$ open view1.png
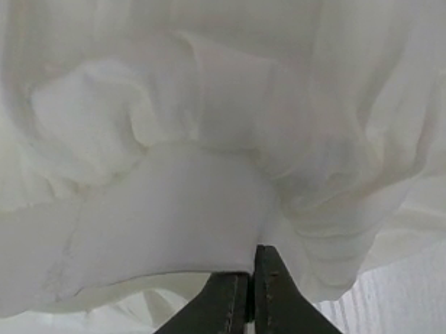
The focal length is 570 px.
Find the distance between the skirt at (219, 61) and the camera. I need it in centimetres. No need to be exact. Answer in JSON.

{"value_cm": 18}

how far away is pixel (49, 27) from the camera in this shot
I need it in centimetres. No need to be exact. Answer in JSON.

{"value_cm": 18}

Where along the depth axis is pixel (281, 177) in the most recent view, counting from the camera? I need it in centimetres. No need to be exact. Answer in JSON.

{"value_cm": 18}

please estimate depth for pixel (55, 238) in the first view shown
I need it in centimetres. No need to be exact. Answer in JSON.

{"value_cm": 19}

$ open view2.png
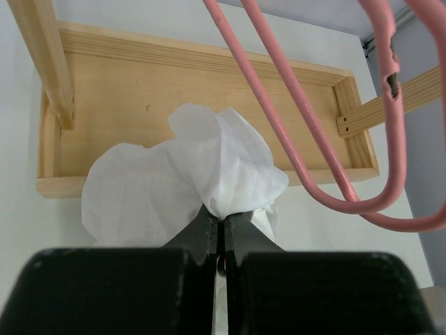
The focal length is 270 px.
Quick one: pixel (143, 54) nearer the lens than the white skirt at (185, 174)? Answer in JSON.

{"value": false}

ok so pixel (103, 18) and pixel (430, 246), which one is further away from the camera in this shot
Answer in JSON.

{"value": "pixel (430, 246)"}

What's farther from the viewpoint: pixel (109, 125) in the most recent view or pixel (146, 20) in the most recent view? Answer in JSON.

{"value": "pixel (146, 20) in the most recent view"}

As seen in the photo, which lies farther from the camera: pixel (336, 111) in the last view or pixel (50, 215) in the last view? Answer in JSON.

{"value": "pixel (336, 111) in the last view"}

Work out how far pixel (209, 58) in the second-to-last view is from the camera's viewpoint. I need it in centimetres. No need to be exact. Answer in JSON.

{"value_cm": 18}

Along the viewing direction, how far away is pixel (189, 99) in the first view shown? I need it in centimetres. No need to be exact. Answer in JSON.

{"value_cm": 18}

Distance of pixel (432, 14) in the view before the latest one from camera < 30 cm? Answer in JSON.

{"value": true}

